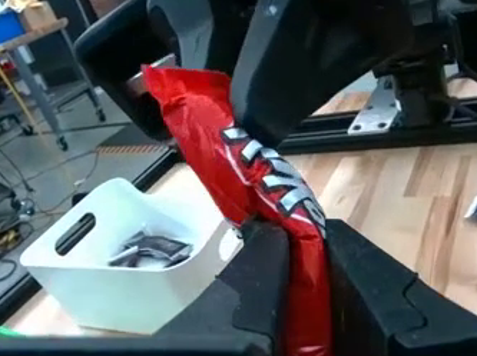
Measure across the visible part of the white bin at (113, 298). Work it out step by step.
Actual size: about 14.9 cm
Edges: (67, 312), (186, 205)
Apparent size = sqrt((186 - 67)^2 + (312 - 205)^2) = 160 px
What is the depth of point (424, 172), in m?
0.466
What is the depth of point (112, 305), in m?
0.374
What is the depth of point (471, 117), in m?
0.485
